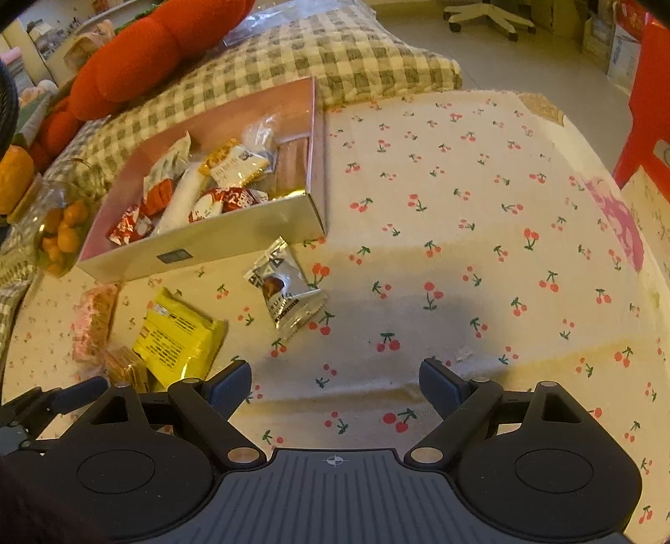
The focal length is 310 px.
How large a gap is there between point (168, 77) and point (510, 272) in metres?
0.508

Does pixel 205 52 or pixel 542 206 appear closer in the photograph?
pixel 542 206

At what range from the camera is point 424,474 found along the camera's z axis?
0.167 ft

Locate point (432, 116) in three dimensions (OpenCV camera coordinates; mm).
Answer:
(97, -174, 271)

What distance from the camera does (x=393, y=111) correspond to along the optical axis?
0.948ft

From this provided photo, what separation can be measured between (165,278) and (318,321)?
0.153 meters

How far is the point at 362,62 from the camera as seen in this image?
290mm

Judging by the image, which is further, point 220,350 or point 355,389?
point 220,350

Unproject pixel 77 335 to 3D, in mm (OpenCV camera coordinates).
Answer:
(-247, 45, 220)

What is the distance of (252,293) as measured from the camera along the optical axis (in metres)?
0.217

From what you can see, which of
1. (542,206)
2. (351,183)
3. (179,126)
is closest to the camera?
(542,206)

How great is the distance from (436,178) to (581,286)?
13.9 centimetres

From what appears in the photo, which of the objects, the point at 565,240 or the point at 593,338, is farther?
the point at 565,240

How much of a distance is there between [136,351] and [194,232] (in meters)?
0.099

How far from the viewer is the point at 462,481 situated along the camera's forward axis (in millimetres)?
47

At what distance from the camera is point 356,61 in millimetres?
290

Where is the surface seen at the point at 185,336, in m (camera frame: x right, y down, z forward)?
(-0.100, 0.032, 0.189)

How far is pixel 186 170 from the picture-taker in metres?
0.277

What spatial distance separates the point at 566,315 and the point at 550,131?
8.20 inches

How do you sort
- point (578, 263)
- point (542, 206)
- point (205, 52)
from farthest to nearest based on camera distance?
1. point (205, 52)
2. point (542, 206)
3. point (578, 263)

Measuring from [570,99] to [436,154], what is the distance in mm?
1138

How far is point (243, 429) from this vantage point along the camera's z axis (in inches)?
6.74

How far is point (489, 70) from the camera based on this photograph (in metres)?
0.928
